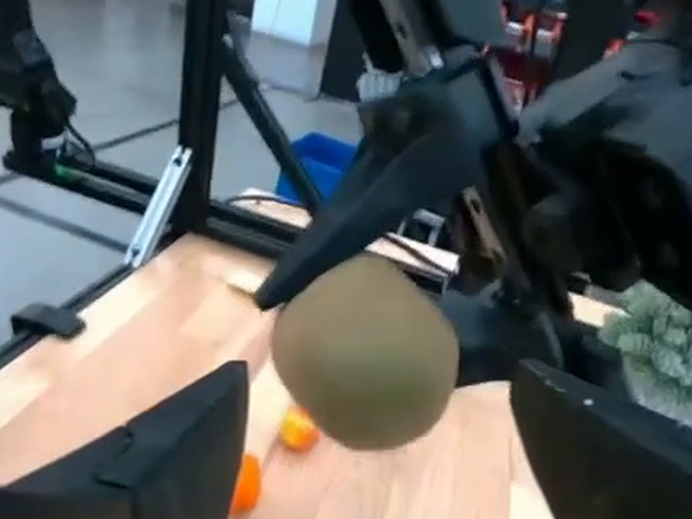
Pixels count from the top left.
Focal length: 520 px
Could you work out how far sideways the hand needs to shift to line up with the brownish-green oval fruit? A rough figure will do.
2 millimeters to the left.
how far do I still have to push forward to be even with the brownish-green oval fruit
A rough figure will do.
17 millimeters.
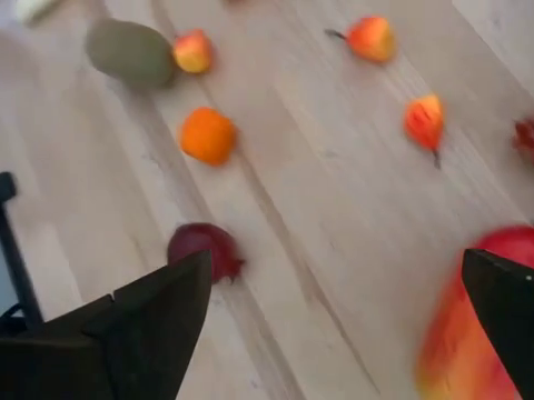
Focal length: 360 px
Could you work out how far sideways the hand needs to shift to line up with the brownish-green oval fruit?
(A) 146 millimeters to the right
(B) 146 millimeters to the left
B
how far do I still have to push forward to be even with the brownish-green oval fruit
(A) 112 millimeters
(B) 204 millimeters
B
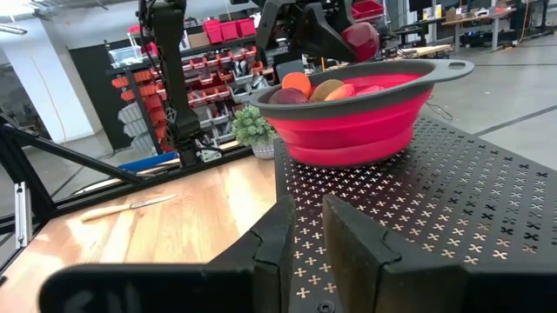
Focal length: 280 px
Could you work out how far sideways the hand needs to shift to line up with the bowl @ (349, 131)?
(A) 50 millimeters to the right
(B) 50 millimeters to the left
A
how far do I still have to push forward to be even with the bowl
(A) 301 millimeters
(B) 142 millimeters
B
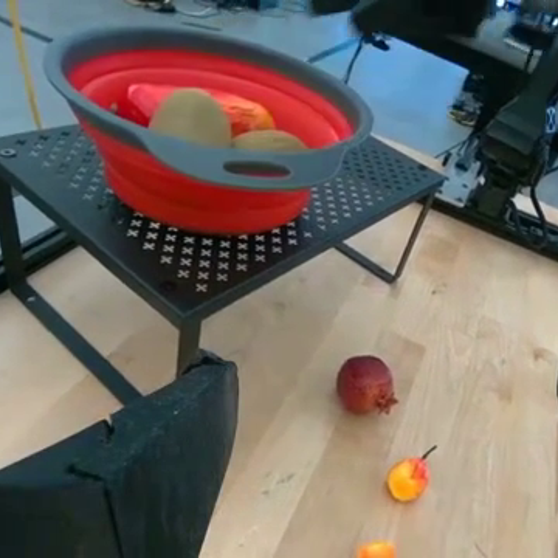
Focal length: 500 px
Could you work out how far sideways the hand needs to shift to line up with the black perforated stand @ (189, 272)?
(A) 106 millimeters to the right
(B) 106 millimeters to the left
B
how far do I still have to push forward to be even with the black perforated stand
(A) 87 millimeters
(B) 182 millimeters
B
